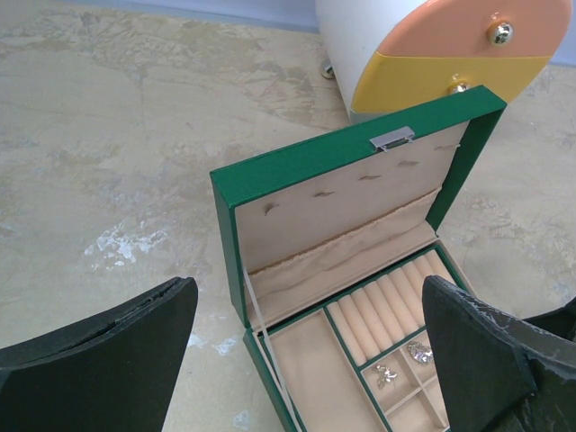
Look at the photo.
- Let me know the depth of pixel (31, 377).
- The depth is 69 millimeters.
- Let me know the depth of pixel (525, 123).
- The depth is 594 millimeters.
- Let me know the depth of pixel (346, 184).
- The depth is 285 millimeters.
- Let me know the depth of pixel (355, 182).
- The depth is 289 millimeters.
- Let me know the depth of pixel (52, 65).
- The depth is 497 millimeters.
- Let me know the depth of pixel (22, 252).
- The depth is 399 millimeters.
